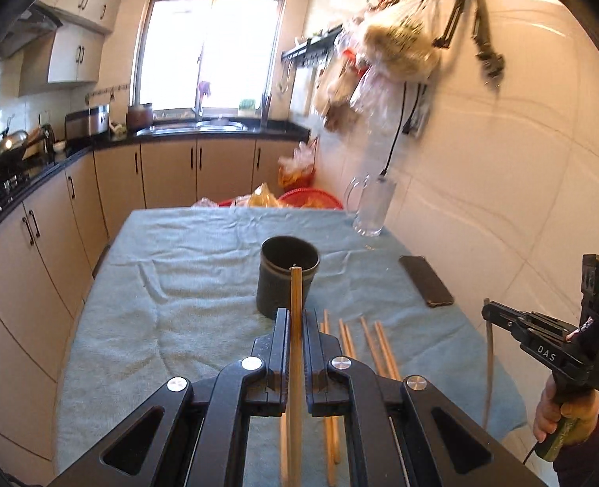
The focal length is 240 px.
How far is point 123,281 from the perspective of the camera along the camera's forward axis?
33.5 centimetres

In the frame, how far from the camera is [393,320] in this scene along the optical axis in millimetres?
383

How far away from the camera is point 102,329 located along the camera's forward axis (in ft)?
0.817

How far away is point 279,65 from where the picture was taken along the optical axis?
157.2cm

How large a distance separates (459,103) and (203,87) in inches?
62.79

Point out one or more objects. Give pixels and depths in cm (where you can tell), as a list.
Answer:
- pale wooden chopstick [295,290]
- black utensil cup [275,284]: 30.9 cm
- dark phone [426,282]: 48.0 cm
- glass mug [371,209]

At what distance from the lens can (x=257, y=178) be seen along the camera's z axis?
1.537m

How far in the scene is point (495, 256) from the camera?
444mm

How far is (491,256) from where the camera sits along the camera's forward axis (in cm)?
45.3

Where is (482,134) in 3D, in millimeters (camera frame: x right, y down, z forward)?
(460, -280, 435)

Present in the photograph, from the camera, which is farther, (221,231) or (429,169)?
(429,169)

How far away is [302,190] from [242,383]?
42.52 inches

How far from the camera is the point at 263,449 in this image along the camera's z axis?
0.184m

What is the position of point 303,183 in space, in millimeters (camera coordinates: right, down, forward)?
(23, -358, 1412)

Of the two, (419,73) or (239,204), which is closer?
(419,73)

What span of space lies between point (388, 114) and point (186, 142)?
3.725 ft

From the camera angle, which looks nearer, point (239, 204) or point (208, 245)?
point (208, 245)

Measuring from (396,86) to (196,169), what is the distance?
1.211m
